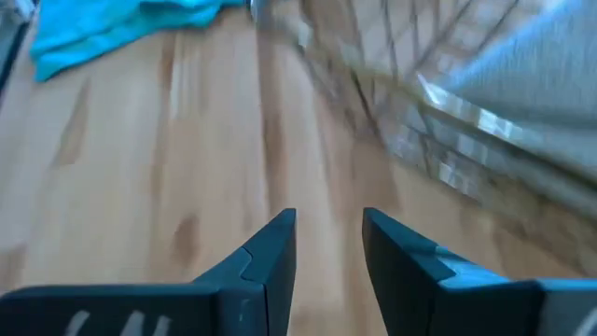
<question>What's the z-distance of pixel (x=306, y=101) from the camera (centimetres)? Use a full sentence.</question>
<answer>The distance between the camera and pixel (x=306, y=101) comes out to 23.7 cm.</answer>
<question>What's the z-distance of pixel (x=292, y=130) from the camera (centimetres)? Use a full sentence.</question>
<answer>The distance between the camera and pixel (x=292, y=130) comes out to 23.0 cm.</answer>
<question>What's the z-distance of pixel (x=287, y=304) from the camera (centimetres)? Use a full sentence.</question>
<answer>The distance between the camera and pixel (x=287, y=304) comes out to 8.6 cm.</answer>
